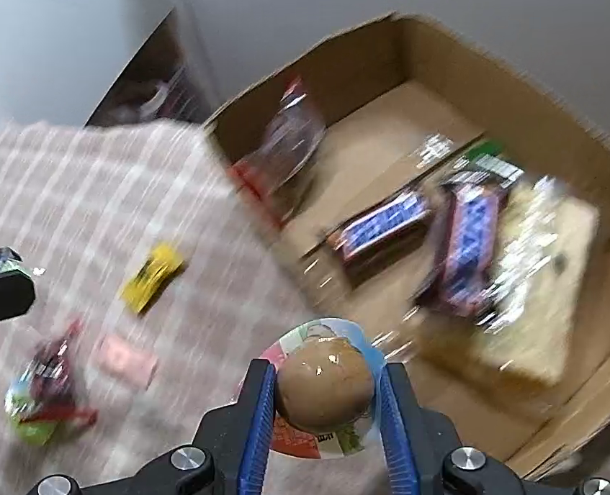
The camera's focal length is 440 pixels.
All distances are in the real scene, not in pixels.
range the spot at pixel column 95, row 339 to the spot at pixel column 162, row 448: 0.093 m
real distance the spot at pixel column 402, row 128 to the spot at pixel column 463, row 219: 0.127 m
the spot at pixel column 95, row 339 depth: 0.278 m
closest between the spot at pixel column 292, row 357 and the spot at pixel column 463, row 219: The spot at pixel column 292, row 357
